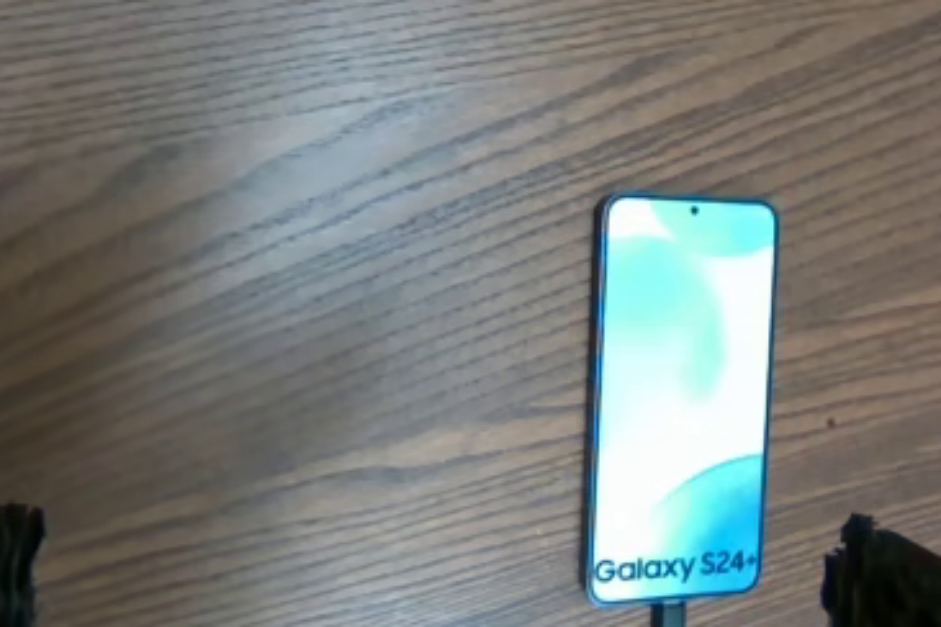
the phone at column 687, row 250 lateral side relative to the gripper: Right.
the phone forward distance from tips along the tool axis: 221 mm.
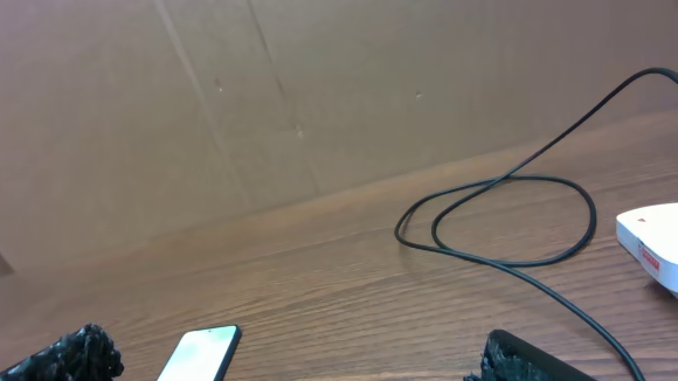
the white adapter lateral side relative to the gripper: Right.
the white adapter forward distance from tips along the tool axis: 197 mm.
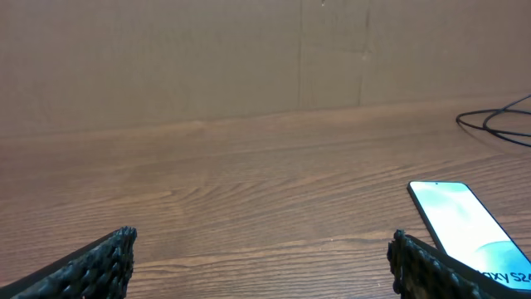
the phone lateral side relative to the gripper: Right.
the phone forward distance from tips along the tool axis: 150 mm.
